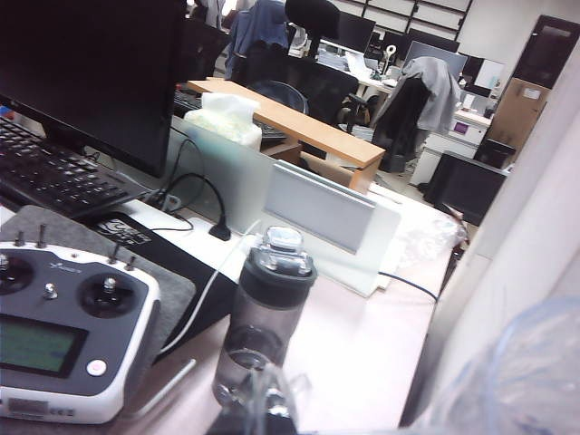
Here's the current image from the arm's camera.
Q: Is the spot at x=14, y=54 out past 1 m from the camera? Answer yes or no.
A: No
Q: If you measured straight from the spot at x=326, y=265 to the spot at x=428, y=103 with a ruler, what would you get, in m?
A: 2.836
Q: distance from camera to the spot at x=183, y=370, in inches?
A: 17.3
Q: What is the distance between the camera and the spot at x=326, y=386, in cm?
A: 52.3
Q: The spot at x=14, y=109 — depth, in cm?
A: 63.4
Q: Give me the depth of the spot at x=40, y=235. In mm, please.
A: 426
